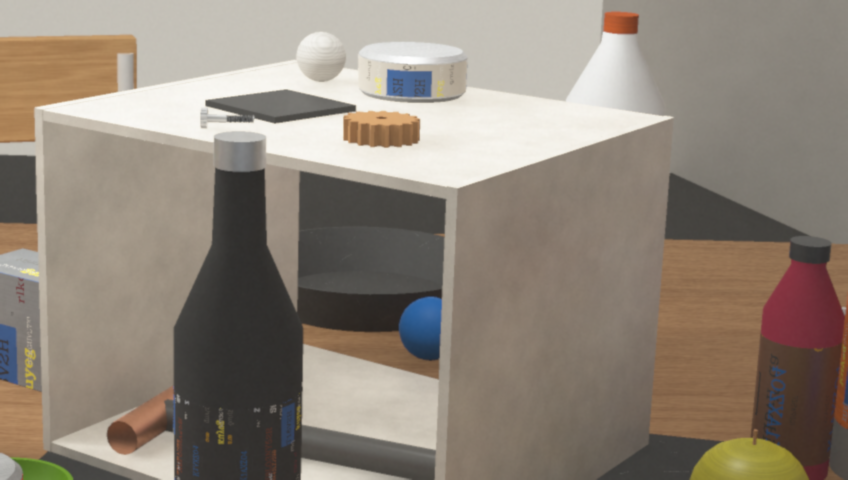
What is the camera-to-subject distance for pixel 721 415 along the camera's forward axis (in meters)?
1.380

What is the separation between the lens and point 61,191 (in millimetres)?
1215

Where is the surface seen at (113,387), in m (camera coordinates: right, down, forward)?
(-0.244, 0.116, 1.301)

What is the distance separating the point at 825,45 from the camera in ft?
16.202

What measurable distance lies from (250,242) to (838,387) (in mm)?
537

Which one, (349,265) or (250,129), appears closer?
(250,129)

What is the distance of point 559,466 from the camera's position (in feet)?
3.888

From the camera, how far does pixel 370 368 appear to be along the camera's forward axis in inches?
56.54

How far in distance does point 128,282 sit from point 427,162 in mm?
337

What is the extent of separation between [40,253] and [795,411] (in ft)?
1.871

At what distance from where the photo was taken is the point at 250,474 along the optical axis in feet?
3.140

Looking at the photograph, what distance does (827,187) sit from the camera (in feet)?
16.318

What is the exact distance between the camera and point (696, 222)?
16.997ft

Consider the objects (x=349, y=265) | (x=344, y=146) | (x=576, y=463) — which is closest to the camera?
(x=344, y=146)

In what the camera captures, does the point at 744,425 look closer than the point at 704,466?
No

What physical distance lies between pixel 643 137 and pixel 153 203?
0.388 metres

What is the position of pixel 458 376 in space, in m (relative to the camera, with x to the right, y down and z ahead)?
(0.022, 0.086, 1.040)

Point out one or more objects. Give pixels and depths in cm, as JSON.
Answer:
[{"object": "tile", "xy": [280, 106], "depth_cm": 120.3}, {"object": "ball", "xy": [321, 57], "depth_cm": 131.3}]
